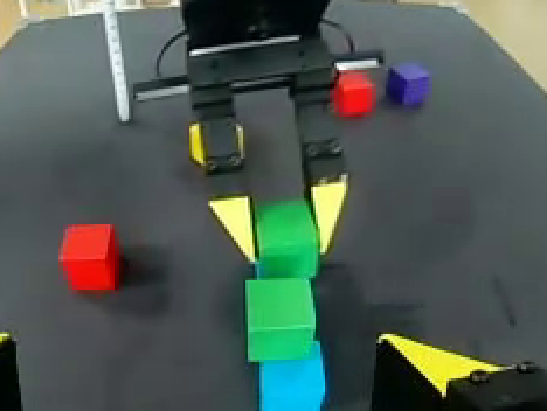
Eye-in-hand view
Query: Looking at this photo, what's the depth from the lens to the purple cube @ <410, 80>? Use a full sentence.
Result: Relative to the camera, the purple cube @ <410, 80> sits at a depth of 44.0 cm.
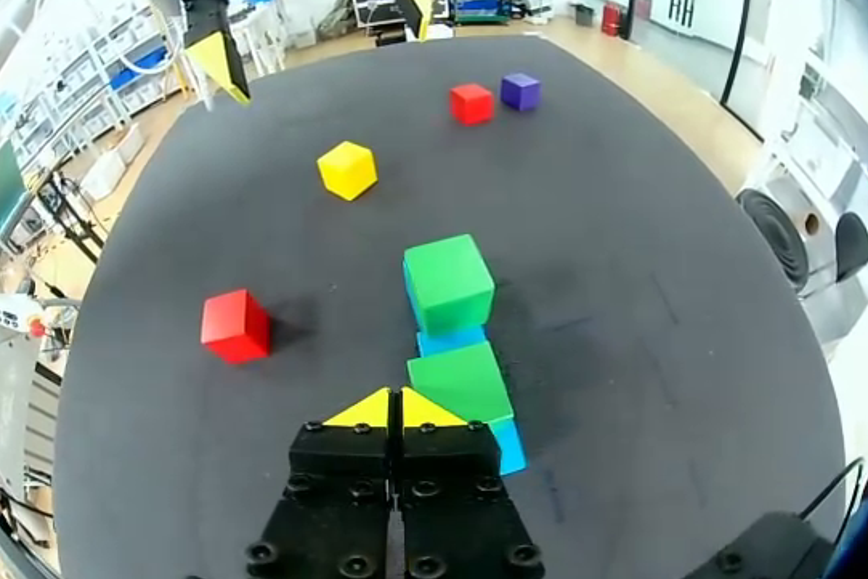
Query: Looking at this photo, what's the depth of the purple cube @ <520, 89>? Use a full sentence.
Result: Relative to the camera, the purple cube @ <520, 89> sits at a depth of 29.5 cm.
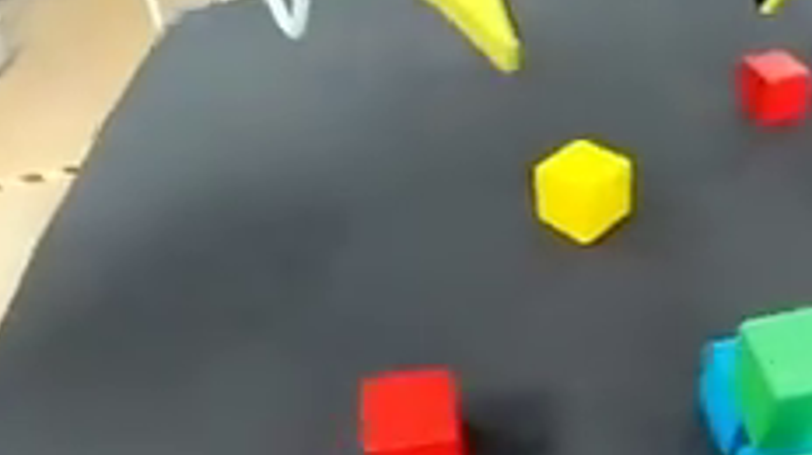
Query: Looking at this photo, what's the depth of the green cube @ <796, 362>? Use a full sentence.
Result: Relative to the camera, the green cube @ <796, 362> sits at a depth of 19.5 cm.
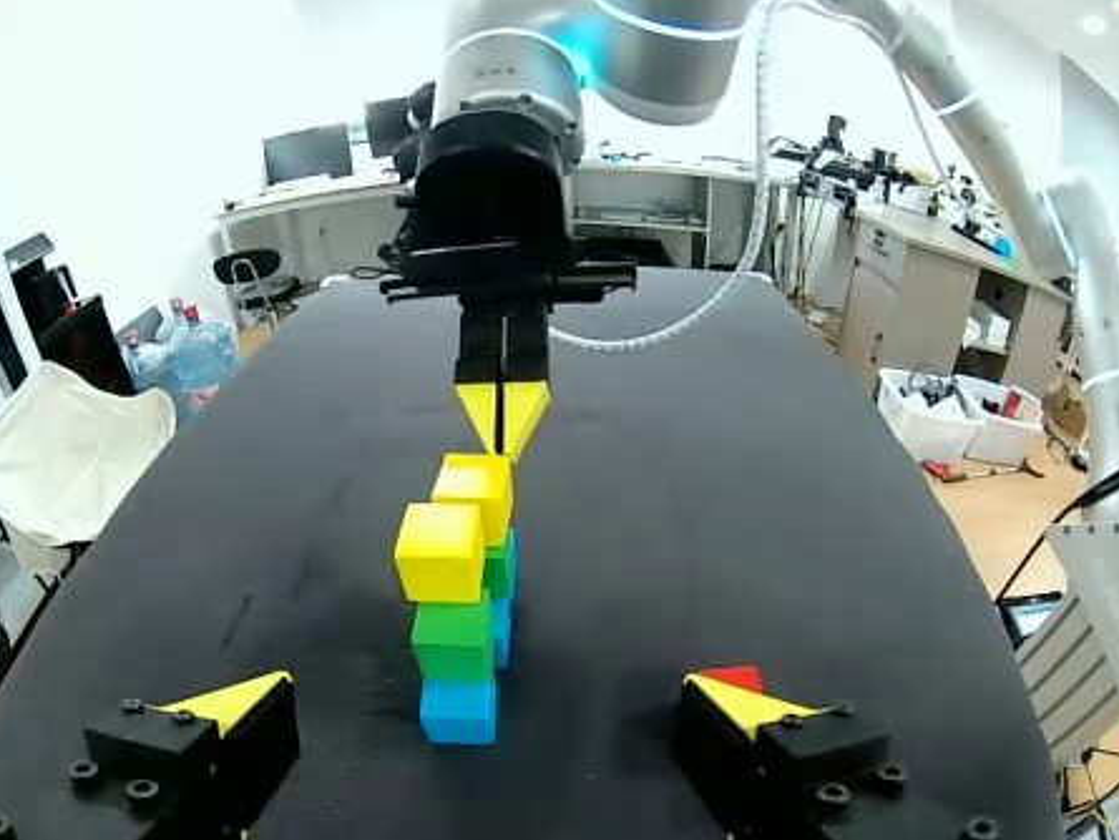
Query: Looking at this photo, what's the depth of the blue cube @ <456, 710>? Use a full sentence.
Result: Relative to the camera, the blue cube @ <456, 710> sits at a depth of 21.0 cm.
